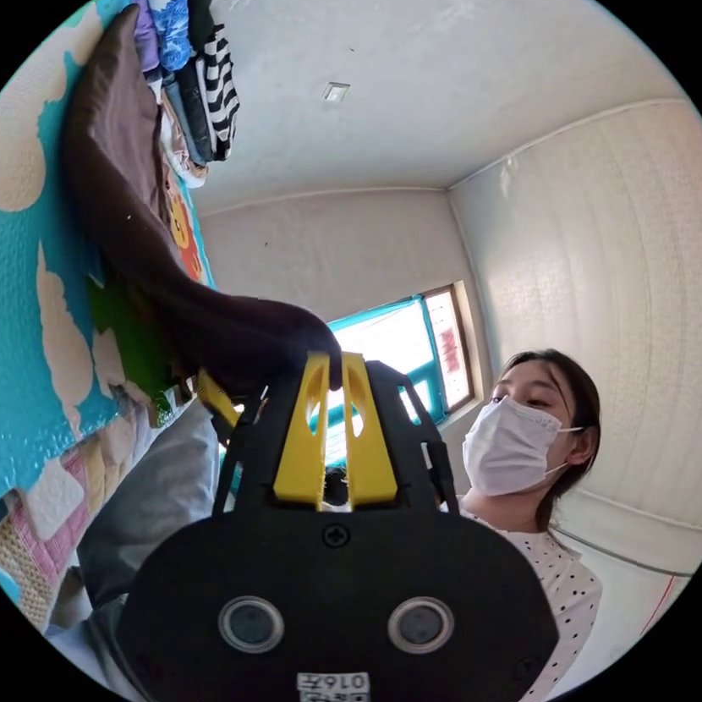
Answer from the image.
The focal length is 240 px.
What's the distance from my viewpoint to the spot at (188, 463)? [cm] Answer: It's roughly 35.2 centimeters from the lens.
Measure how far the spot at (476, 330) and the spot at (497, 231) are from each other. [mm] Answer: Straight line: 1244 millimeters.
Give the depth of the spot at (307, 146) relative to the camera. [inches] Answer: About 44.7 inches from the camera.
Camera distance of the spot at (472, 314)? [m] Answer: The camera is 2.750 meters from the spot at (472, 314).
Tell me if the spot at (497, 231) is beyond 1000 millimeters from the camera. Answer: Yes.
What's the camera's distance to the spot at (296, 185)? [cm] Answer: Somewhere near 159.4 centimeters.
